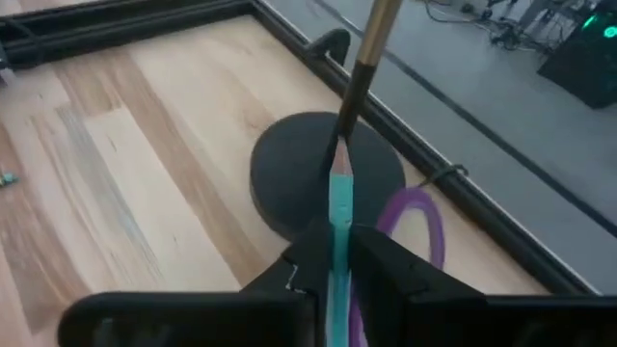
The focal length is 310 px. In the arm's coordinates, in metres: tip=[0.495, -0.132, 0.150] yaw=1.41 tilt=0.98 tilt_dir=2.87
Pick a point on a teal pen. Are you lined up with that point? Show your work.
Teal pen: pixel (341, 174)
Where the gripper would land if lowered straight down: (339, 229)
Offset right in the image ≈ -0.002 m
Offset up in the image ≈ 0.013 m
Image right, in the arm's axes = (cos(yaw), sin(yaw)) = (cos(1.41), sin(1.41)) = (0.160, 0.987)
Image up, in the arm's axes = (-sin(yaw), cos(yaw)) = (-0.987, 0.160)
Move = offset right × image right + offset up × image up = -0.002 × (0.160, 0.987) + 0.013 × (-0.987, 0.160) = (-0.013, 0.000) m
Target = tip + move = (0.495, -0.132) + (-0.013, 0.000) = (0.482, -0.132) m
Length of the move = √((-0.013)² + 0.000²) = 0.013 m
Lined up (within 0.02 m)? 0.013 < 0.02, so yes
